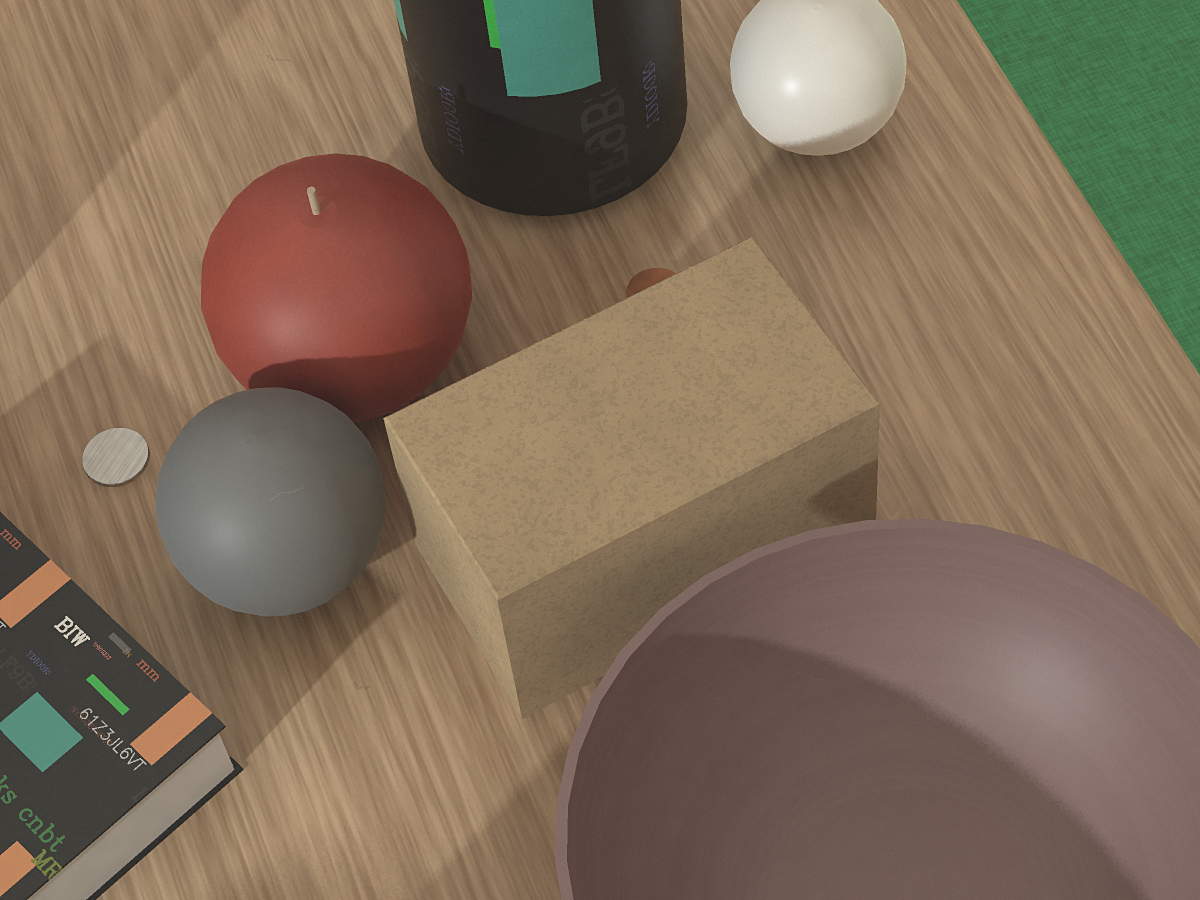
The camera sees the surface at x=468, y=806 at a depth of 745 mm.
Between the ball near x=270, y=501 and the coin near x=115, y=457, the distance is 103 mm.
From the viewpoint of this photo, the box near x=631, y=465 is 720 mm away.
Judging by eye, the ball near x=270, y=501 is 733 mm from the camera.
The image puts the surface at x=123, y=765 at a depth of 729 mm.
